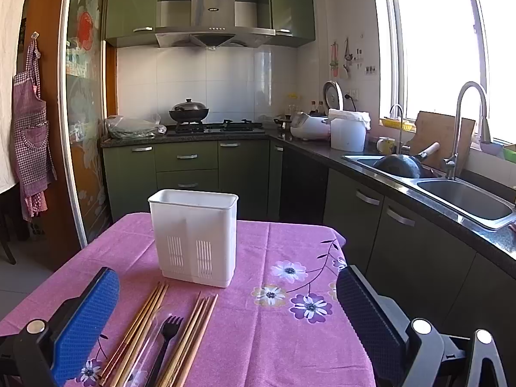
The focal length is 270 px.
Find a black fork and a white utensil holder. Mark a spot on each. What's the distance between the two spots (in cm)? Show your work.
Black fork: at (162, 349), depth ≈ 32.2 cm
White utensil holder: at (194, 237), depth ≈ 43.1 cm
Gap across the image ≈ 15.2 cm
Depth gap = 43.1 - 32.2 = 10.9 cm
Total distance = √(gap across the image² + depth gap²) = √(15.2² + 10.9²) = 18.7 cm
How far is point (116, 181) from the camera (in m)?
1.944
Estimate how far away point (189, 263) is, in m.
0.455
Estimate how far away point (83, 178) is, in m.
1.524
